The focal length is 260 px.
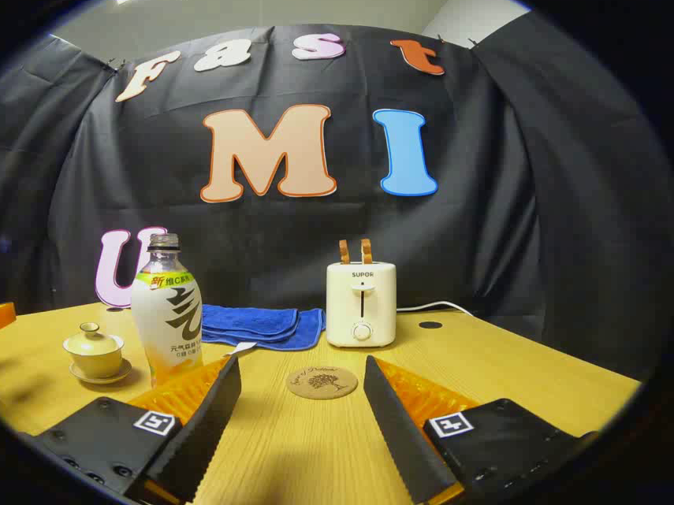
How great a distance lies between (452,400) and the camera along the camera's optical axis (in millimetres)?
90

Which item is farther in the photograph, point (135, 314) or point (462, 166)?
point (462, 166)

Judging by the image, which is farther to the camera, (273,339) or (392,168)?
(392,168)

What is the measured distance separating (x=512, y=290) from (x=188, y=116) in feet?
4.064

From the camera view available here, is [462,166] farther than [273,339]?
Yes

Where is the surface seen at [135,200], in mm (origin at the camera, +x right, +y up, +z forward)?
(-720, 219, 686)

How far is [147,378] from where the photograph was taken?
0.810 ft

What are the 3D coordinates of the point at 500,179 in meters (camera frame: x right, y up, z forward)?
(0.554, 0.273, 0.688)

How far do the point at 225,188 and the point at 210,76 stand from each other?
0.549m

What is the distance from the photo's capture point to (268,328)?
1.678ft

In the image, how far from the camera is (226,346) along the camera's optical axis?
1.453ft

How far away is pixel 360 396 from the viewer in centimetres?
27.6

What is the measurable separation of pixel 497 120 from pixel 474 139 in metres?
0.195

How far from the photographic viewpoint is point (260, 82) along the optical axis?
2.121 feet

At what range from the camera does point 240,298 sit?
734 mm

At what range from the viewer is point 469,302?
691mm

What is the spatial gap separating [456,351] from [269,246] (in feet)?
1.866

